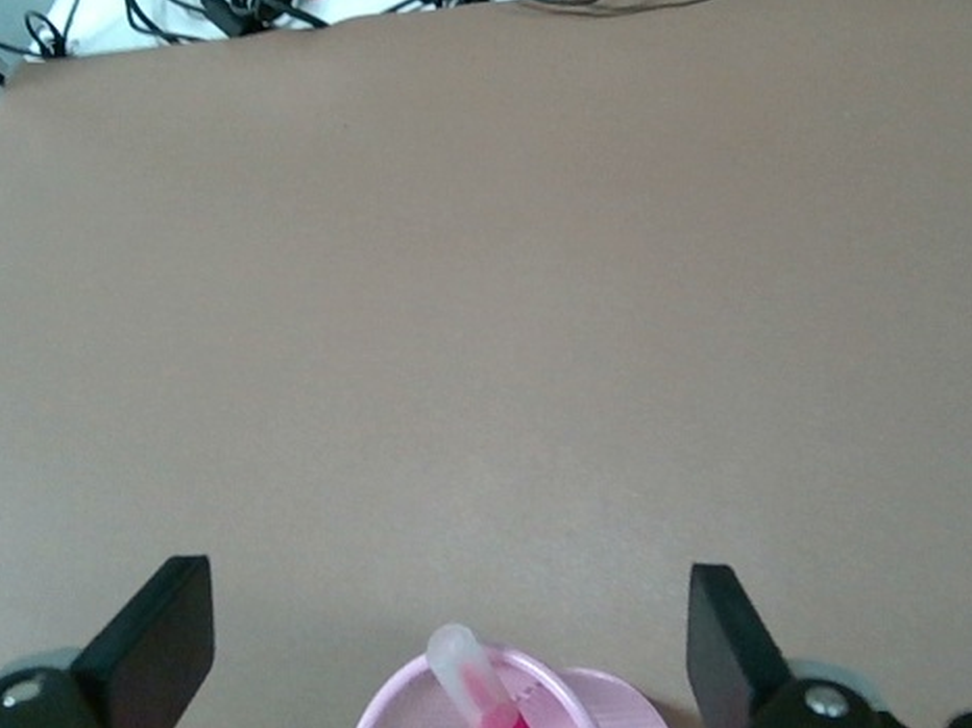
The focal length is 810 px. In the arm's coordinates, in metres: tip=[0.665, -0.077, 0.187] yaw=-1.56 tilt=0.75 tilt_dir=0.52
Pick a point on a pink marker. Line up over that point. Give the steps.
Pink marker: pixel (457, 660)
Spot straight below the gripper: (682, 694)
Offset right in the picture ≈ -0.039 m
Offset up in the picture ≈ 0.001 m
Picture right, in the arm's axes = (cos(yaw), sin(yaw)) = (cos(-1.56), sin(-1.56)) = (0.011, -1.000)
Picture up, in the arm's axes = (-sin(yaw), cos(yaw)) = (1.000, 0.011)
Move = offset right × picture right + offset up × picture up = -0.039 × (0.011, -1.000) + 0.001 × (1.000, 0.011) = (0.001, 0.039) m
New position = tip + move = (0.665, -0.077) + (0.001, 0.039) = (0.666, -0.038) m
Length of the move = √(0.001² + 0.039²) = 0.039 m
Already lined up (within 0.02 m)? 0.039 ≥ 0.02, so no
